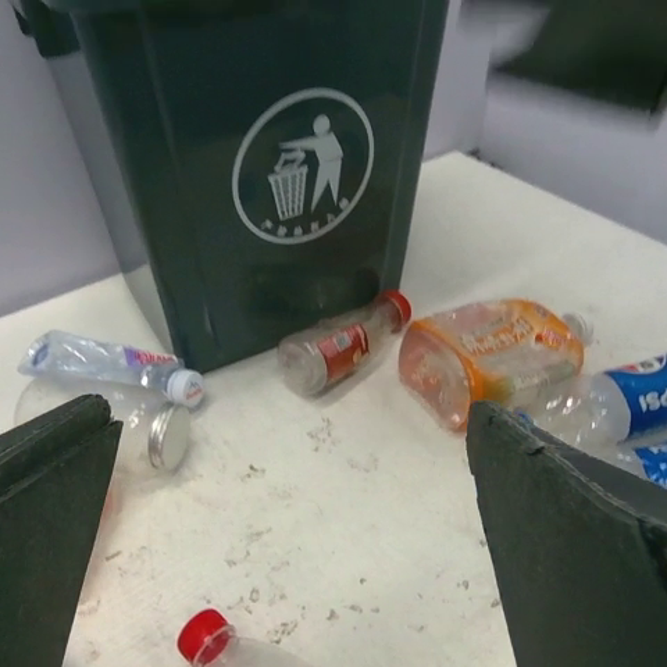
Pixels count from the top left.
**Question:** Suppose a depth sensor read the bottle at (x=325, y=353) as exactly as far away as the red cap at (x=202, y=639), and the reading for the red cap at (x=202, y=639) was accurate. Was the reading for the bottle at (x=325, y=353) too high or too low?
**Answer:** too low

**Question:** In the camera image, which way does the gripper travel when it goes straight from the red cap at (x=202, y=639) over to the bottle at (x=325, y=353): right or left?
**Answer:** right

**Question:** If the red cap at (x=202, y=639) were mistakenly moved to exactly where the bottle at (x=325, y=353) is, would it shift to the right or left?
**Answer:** right

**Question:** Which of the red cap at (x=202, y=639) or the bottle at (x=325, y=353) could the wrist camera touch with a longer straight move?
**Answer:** the bottle

